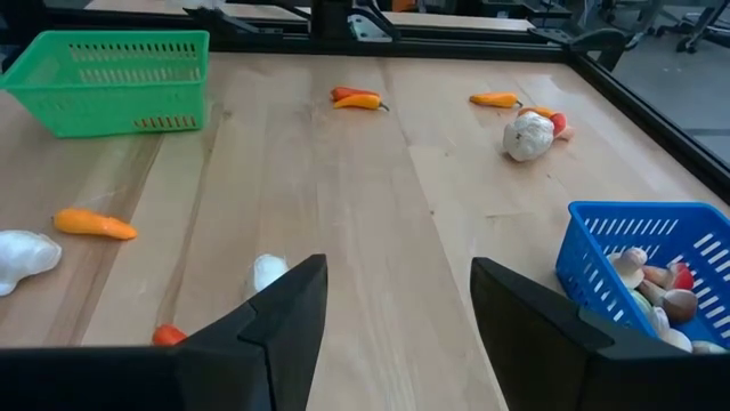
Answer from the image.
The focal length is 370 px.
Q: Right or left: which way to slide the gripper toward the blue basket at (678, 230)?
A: Right.
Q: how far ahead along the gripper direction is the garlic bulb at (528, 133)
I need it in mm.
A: Approx. 257mm.
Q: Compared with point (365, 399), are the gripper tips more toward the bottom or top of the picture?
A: Top.
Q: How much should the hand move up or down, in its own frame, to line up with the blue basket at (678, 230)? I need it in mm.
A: Down 54mm.
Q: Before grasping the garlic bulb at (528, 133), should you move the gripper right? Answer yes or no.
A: Yes.
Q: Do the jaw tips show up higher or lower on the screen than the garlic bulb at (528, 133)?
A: Lower.
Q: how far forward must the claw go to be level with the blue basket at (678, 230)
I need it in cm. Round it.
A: Approx. 15cm.
